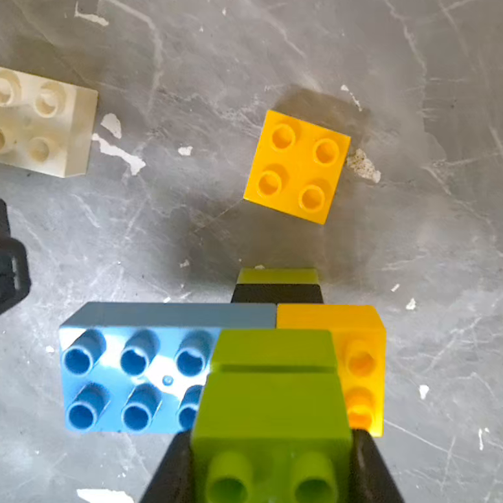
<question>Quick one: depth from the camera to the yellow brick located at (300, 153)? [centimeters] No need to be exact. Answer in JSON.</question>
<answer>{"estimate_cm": 16}</answer>
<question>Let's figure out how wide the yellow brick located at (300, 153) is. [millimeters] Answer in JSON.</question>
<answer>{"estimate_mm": 31}</answer>
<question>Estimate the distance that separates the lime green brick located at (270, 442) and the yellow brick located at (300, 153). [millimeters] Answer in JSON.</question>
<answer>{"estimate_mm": 97}</answer>
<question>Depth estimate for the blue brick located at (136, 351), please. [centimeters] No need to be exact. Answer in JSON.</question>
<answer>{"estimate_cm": 13}</answer>
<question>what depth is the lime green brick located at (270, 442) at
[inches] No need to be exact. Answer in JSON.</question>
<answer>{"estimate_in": 3}</answer>
